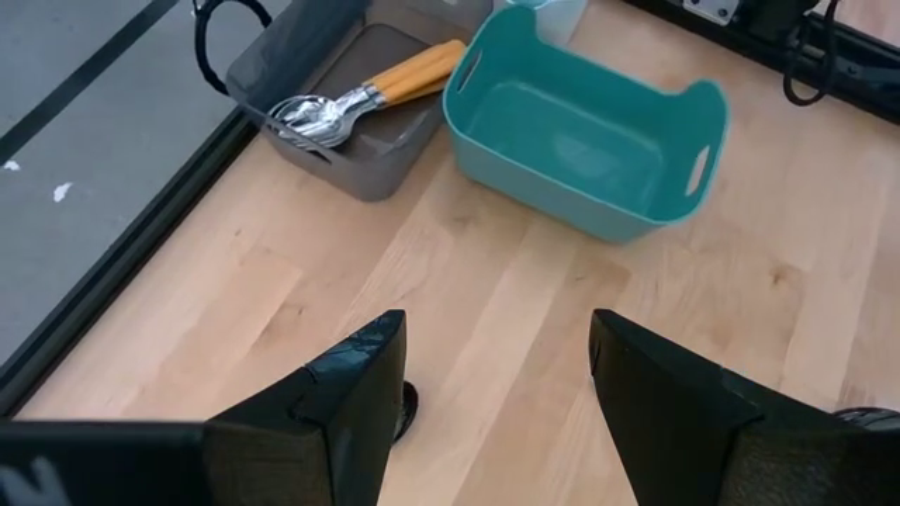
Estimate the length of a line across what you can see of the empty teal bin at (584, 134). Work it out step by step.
Real span ≈ 20.7 cm
Opposite edges: (451, 78), (710, 181)
Span in pixels = sqrt((710 - 451)^2 + (181 - 78)^2) = 279 px
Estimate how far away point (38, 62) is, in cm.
141.8
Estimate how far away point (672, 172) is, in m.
0.40
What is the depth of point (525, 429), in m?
0.34
